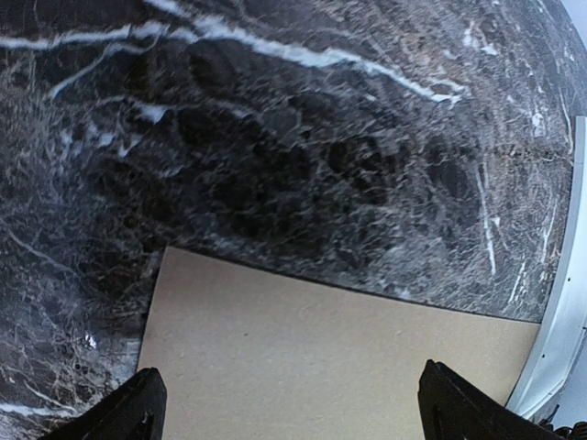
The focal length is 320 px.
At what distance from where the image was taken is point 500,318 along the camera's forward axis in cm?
21.6

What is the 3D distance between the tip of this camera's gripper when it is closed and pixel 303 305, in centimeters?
4.6

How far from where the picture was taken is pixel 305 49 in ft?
0.387

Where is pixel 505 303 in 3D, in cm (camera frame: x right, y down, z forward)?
(19.0, 7.1, 21.9)

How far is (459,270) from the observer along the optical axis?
0.588 feet

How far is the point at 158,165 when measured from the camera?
10.4cm

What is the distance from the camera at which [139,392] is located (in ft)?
0.250

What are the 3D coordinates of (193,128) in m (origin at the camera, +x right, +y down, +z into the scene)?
(-0.033, -0.033, 0.107)

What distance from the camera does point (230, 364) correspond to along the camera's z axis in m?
0.126

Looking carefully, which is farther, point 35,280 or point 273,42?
point 273,42

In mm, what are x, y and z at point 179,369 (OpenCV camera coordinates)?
(-45, 63, 118)

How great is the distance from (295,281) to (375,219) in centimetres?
4.8

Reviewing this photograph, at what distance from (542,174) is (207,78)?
0.941 feet

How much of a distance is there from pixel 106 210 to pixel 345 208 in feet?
0.319

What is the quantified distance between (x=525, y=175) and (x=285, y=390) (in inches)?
9.33

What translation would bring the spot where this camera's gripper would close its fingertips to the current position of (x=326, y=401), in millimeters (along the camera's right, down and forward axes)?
(20, 44, 59)

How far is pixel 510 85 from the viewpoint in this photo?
182 mm

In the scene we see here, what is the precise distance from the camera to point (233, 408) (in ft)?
0.428

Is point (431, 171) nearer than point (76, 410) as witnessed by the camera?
No

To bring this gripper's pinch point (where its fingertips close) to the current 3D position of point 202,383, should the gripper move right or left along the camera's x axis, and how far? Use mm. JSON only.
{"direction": "left", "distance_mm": 39}

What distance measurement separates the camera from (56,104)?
0.085m

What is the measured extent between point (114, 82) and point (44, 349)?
0.108 m

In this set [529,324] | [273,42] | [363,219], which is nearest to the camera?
[273,42]

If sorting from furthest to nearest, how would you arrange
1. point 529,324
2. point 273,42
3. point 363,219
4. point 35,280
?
point 529,324, point 363,219, point 273,42, point 35,280

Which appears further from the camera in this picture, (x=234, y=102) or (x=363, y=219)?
(x=363, y=219)

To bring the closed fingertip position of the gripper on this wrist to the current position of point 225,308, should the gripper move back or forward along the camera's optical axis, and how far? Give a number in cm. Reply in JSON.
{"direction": "forward", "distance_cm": 2.9}

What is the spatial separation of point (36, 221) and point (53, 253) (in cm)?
1.3
